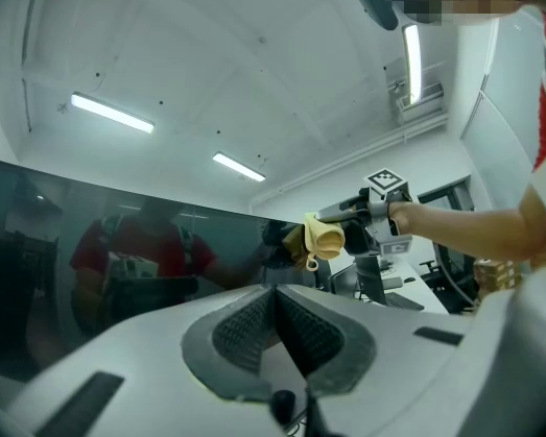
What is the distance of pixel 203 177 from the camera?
3561 mm

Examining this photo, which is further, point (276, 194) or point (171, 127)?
point (276, 194)

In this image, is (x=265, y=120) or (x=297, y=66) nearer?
(x=297, y=66)

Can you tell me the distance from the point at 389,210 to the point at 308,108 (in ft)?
9.156

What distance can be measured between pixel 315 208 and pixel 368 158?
61.28 inches

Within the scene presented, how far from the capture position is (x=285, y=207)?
388.9cm

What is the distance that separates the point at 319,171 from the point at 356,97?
1.633m

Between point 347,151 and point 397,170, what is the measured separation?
3.647 feet

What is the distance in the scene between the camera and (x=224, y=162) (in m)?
2.453

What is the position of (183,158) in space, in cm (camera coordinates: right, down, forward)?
(-185.9, -122.8, 283.0)

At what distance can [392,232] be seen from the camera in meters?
0.236

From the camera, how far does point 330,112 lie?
93.91 inches

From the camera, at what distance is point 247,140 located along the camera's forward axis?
9.174ft

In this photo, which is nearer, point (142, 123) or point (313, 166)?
point (142, 123)

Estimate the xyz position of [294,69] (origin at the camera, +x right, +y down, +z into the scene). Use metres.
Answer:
(0.317, -2.057, 1.624)

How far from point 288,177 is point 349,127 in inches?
73.27

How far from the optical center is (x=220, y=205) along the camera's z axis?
152.48 inches

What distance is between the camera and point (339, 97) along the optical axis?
210.2 cm

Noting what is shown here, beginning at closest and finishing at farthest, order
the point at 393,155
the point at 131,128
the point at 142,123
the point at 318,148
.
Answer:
the point at 142,123 < the point at 131,128 < the point at 393,155 < the point at 318,148

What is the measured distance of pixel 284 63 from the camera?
1526 millimetres

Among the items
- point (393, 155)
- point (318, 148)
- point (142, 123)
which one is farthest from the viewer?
point (318, 148)

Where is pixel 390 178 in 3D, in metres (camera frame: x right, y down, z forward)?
(0.234, -0.074, 0.263)

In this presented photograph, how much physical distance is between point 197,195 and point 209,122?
174.8 centimetres
